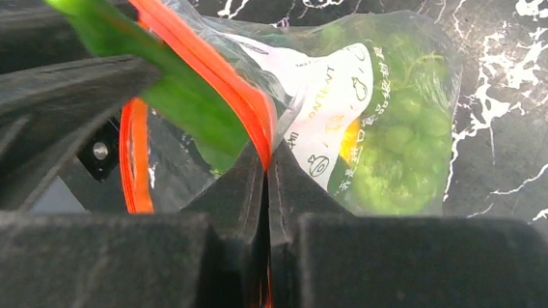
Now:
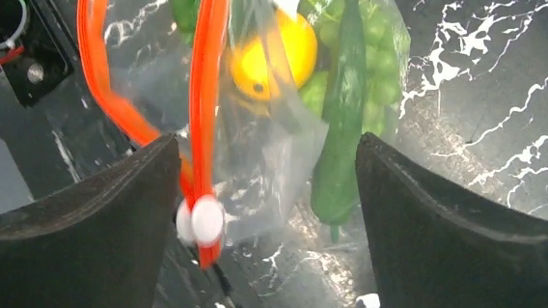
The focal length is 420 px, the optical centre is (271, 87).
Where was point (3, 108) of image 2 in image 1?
[79, 183]
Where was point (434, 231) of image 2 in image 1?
on the gripper
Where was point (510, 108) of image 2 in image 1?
out of view
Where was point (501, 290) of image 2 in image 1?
on the gripper
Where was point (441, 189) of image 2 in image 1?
on the gripper
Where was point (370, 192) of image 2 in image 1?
on the gripper
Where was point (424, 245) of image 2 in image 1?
on the gripper
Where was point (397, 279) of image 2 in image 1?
on the gripper
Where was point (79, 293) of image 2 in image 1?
on the gripper
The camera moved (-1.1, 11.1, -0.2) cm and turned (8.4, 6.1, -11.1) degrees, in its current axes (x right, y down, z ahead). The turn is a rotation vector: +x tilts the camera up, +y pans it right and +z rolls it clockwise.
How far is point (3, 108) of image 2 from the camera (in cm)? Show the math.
Match in image 1: (79, 183)
Lens distortion: small
Without the rotation = (79, 183) rotated by (-8.4, -6.1, 11.1) degrees = (-10, 210)
Shift in y = 210 − 108 = 102 px
Pixels from centre = 210 − 87 = 123 px
Depth = (focal length × move down − pixels from centre × move ahead) ÷ shift = (420 × 11.1 − 123 × (-0.2)) ÷ 102 = (4662 − (-24.6)) ÷ 102 = 4686.6 ÷ 102 = 45.9 cm
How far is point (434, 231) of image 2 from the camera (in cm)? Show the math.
Match in image 1: it moves with the camera, so can't triangulate
Depth ≈ 7.9 cm
